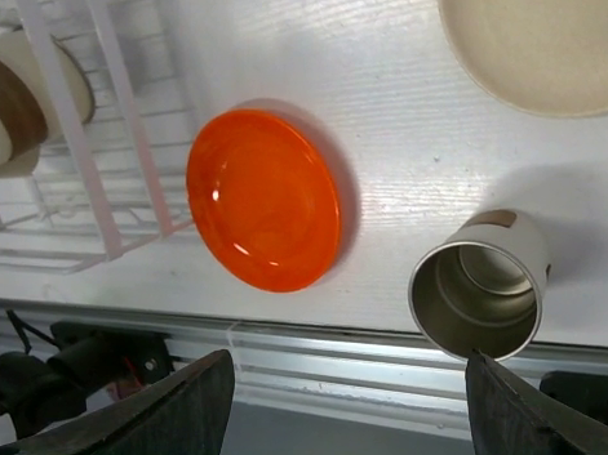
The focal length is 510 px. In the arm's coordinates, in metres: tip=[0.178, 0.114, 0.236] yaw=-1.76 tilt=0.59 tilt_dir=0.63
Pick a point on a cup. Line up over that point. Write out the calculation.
Cup: pixel (476, 288)
Spot straight below the gripper: (515, 181)
Gap right in the image ≈ -0.014 m
Gap up in the image ≈ -0.074 m
Image right, in the arm's axes = (cos(yaw), sin(yaw)) = (cos(-1.76), sin(-1.76)) = (-0.188, -0.982)
Image up, in the arm's axes = (-sin(yaw), cos(yaw)) = (0.982, -0.188)
Move = gap right × image right + gap up × image up = -0.014 × (-0.188, -0.982) + (-0.074) × (0.982, -0.188) = (-0.070, 0.028) m
Goal = tip + move = (0.178, 0.114) + (-0.070, 0.028) = (0.108, 0.142) m
Length of the move = √((-0.070)² + 0.028²) = 0.075 m
Already lined up (within 0.02 m)? 0.075 ≥ 0.02, so no
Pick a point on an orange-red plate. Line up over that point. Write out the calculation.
Orange-red plate: pixel (265, 204)
Spot straight below the gripper: (515, 181)
Gap right in the image ≈ -0.197 m
Gap up in the image ≈ -0.039 m
Image right, in the arm's axes = (cos(yaw), sin(yaw)) = (cos(-1.76), sin(-1.76)) = (-0.188, -0.982)
Image up, in the arm's axes = (-sin(yaw), cos(yaw)) = (0.982, -0.188)
Move = gap right × image right + gap up × image up = -0.197 × (-0.188, -0.982) + (-0.039) × (0.982, -0.188) = (-0.001, 0.201) m
Goal = tip + move = (0.178, 0.114) + (-0.001, 0.201) = (0.177, 0.315) m
Length of the move = √((-0.001)² + 0.201²) = 0.201 m
Already lined up (within 0.02 m)? 0.201 ≥ 0.02, so no
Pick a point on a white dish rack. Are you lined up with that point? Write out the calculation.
White dish rack: pixel (103, 193)
Spot straight below the gripper: (515, 181)
Gap right in the image ≈ -0.273 m
Gap up in the image ≈ -0.016 m
Image right, in the arm's axes = (cos(yaw), sin(yaw)) = (cos(-1.76), sin(-1.76)) = (-0.188, -0.982)
Image up, in the arm's axes = (-sin(yaw), cos(yaw)) = (0.982, -0.188)
Move = gap right × image right + gap up × image up = -0.273 × (-0.188, -0.982) + (-0.016) × (0.982, -0.188) = (0.036, 0.271) m
Goal = tip + move = (0.178, 0.114) + (0.036, 0.271) = (0.214, 0.385) m
Length of the move = √(0.036² + 0.271²) = 0.273 m
Lined up (within 0.02 m)? 0.273 ≥ 0.02, so no
